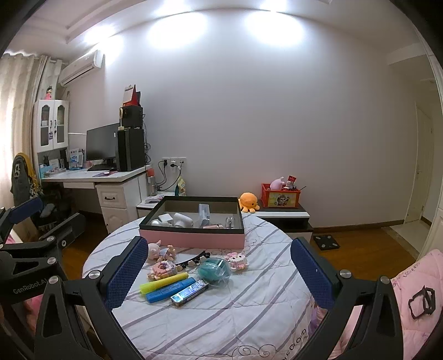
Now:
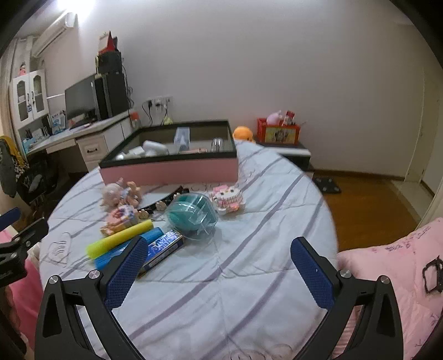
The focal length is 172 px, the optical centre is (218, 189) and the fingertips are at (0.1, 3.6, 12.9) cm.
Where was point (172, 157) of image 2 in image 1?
[198, 230]
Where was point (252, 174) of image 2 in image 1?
[254, 244]
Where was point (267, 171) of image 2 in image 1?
[265, 241]
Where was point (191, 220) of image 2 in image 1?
[216, 274]
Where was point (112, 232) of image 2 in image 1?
[159, 278]
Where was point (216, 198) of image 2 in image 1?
[229, 261]
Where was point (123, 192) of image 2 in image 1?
[162, 250]
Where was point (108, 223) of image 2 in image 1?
[155, 272]
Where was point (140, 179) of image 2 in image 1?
[173, 242]
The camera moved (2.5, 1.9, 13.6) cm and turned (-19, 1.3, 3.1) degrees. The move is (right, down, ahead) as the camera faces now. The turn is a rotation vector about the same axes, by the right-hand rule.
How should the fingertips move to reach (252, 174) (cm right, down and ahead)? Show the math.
In image 1: (254, 244)
Lens distortion: small
Without the rotation = (254, 244) rotated by (19, -1.3, -3.1) degrees = (250, 183)
Parallax in y = 183 - 174 = 9 px, too small to triangulate
Estimated depth: about 32.3 cm
Right of the camera: about 6.6 cm
Down from the camera: about -2.9 cm
From the fingertips = (right, down, depth) - fingertips = (6.6, -2.9, 32.3) - (0.1, 3.6, 12.9) = (6.5, -6.5, 19.4) cm
Between the fingers? no
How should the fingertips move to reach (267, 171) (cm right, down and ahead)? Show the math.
In image 1: (265, 241)
Lens distortion: small
Without the rotation = (265, 241) rotated by (19, -1.3, -3.1) degrees = (260, 180)
Parallax in y = 180 - 171 = 9 px, too small to triangulate
Estimated depth: about 32.8 cm
Right of the camera: about 9.8 cm
Down from the camera: about -3.6 cm
From the fingertips = (right, down, depth) - fingertips = (9.8, -3.6, 32.8) - (0.1, 3.6, 12.9) = (9.7, -7.2, 19.9) cm
Between the fingers? no
